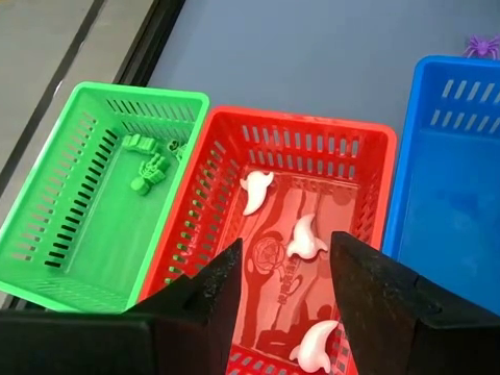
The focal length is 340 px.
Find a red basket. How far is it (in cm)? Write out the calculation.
Position in the image: (329, 155)
Edge pixels: (233, 341), (316, 118)
Size in pixels = sqrt((316 - 233)^2 + (341 - 118)^2) = 238 px
Real size ≈ 14.6 cm
Depth = focal length * real size / size in pixels = 340 * 14.6 / 238 = 20.9 cm
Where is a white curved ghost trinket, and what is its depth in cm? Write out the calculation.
Position in the image: (257, 182)
Edge pixels: (256, 171), (256, 209)
Size in pixels = 209 - 171 = 38 px
Real size ≈ 2.8 cm
Depth = focal length * real size / size in pixels = 340 * 2.8 / 38 = 25.1 cm
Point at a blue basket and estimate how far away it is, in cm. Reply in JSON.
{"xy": [491, 125], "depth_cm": 21.3}
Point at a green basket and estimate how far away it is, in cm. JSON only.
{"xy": [70, 255], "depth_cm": 25.6}
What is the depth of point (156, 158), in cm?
26.3
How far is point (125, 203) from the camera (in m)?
0.265
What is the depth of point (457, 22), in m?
0.261
